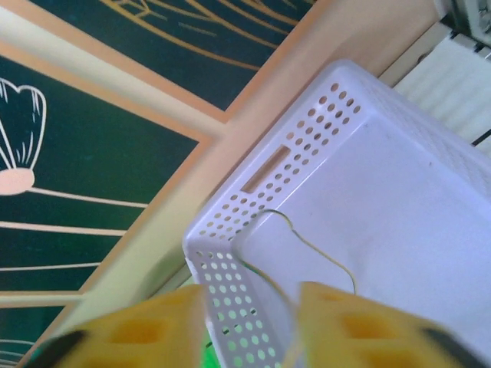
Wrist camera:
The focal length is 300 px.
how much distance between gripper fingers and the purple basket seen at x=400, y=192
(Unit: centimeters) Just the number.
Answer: 23.2
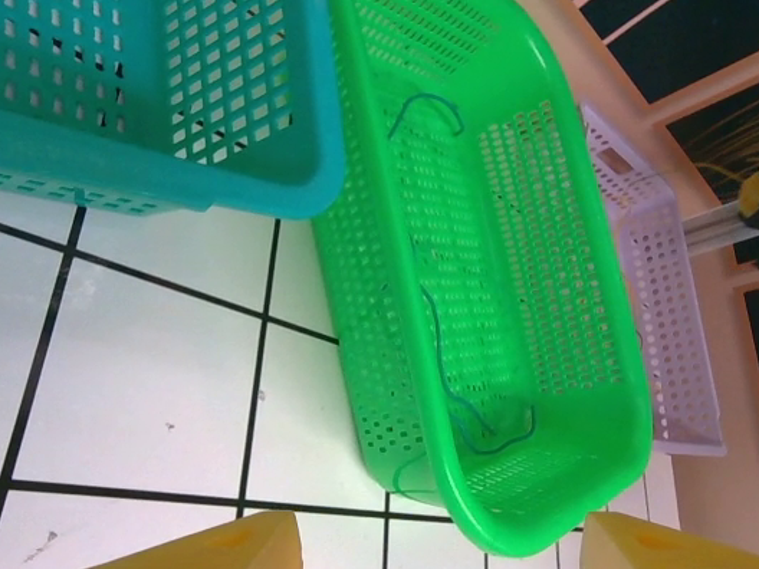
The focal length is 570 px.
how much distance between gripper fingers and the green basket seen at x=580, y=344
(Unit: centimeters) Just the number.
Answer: 39.7
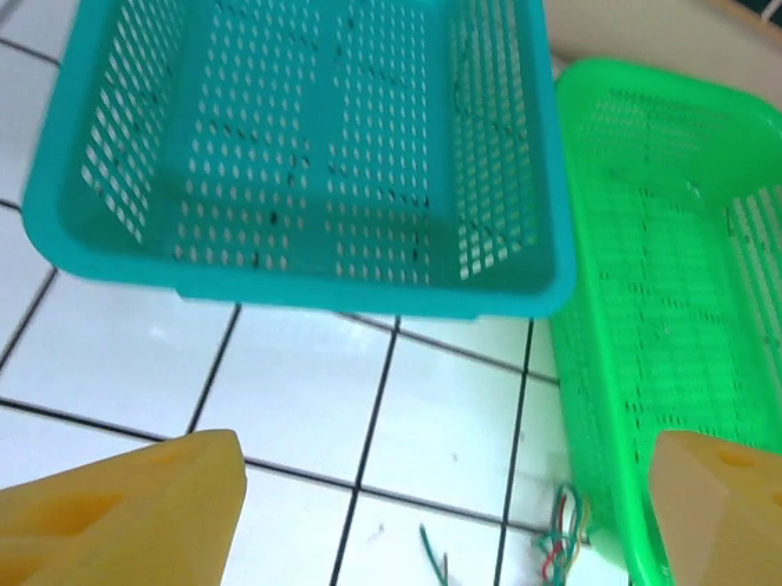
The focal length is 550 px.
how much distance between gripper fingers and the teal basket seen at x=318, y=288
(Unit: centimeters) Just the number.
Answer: 16.7
